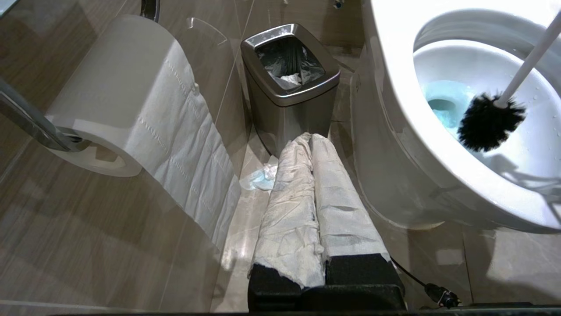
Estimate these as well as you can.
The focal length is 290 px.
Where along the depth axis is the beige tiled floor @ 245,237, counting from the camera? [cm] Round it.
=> From the viewpoint of this photo, the beige tiled floor @ 245,237 is 75 centimetres away.
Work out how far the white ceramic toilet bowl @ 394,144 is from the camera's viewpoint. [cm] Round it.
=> The white ceramic toilet bowl @ 394,144 lies at roughly 48 centimetres from the camera.
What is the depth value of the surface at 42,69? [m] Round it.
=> The depth of the surface at 42,69 is 0.21 metres.
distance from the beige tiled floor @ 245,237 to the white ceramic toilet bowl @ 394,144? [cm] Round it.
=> The Euclidean distance from the beige tiled floor @ 245,237 to the white ceramic toilet bowl @ 394,144 measures 45 centimetres.
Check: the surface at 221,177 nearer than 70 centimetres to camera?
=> Yes.
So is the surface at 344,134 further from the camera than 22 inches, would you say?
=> Yes.
